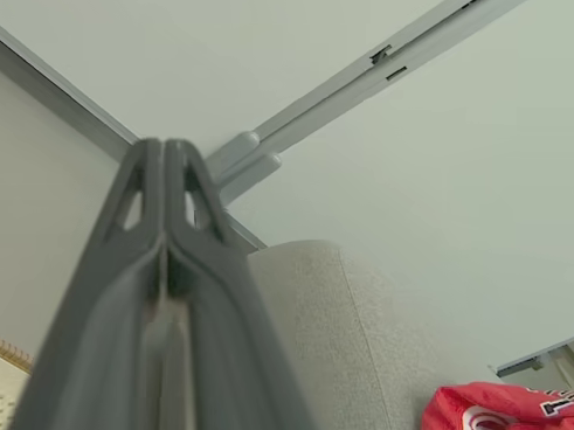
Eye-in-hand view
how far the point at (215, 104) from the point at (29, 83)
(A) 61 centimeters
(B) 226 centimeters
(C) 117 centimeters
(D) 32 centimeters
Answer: (D)
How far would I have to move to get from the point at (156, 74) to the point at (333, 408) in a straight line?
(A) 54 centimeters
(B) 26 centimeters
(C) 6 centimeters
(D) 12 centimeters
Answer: (A)
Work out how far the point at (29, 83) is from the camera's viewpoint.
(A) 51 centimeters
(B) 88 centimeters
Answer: (B)
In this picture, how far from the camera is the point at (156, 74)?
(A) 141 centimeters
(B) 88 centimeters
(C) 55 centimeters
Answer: (B)
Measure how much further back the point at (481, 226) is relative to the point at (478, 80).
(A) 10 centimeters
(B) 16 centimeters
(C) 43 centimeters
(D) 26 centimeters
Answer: (D)
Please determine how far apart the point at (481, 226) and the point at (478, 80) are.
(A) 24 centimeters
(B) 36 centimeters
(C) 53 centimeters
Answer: (B)
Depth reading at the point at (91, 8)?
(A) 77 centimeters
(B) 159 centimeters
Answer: (A)
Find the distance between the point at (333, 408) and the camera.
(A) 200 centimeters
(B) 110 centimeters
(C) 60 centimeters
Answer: (C)
